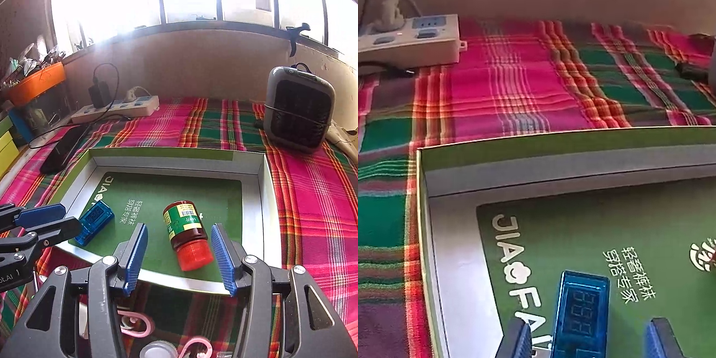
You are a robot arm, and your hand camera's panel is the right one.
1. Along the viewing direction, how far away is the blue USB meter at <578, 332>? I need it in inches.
5.6 in
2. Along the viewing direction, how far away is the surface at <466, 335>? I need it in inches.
6.0 in
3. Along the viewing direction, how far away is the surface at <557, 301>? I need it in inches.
6.6 in
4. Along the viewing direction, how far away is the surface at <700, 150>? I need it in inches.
9.3 in
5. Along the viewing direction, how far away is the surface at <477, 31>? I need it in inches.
15.8 in
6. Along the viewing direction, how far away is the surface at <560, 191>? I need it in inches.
8.7 in
